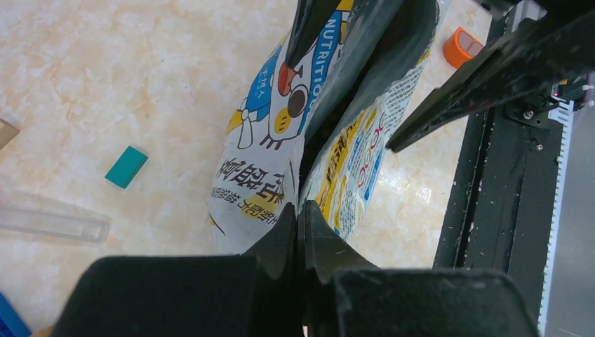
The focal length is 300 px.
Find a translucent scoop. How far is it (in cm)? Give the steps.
Pixel: (25, 220)
Edges: (51, 235), (54, 213)
Span in pixels = sqrt((54 - 51)^2 + (235 - 213)^2) = 22 px
Actual span ≈ 2.7 cm
Distance from the camera = focal length * actual span / span in pixels = 300 * 2.7 / 22 = 36.8 cm
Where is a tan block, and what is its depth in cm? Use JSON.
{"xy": [9, 131], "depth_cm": 37.5}
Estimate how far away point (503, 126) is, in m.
0.472
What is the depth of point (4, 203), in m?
0.366
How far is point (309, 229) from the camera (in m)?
0.109
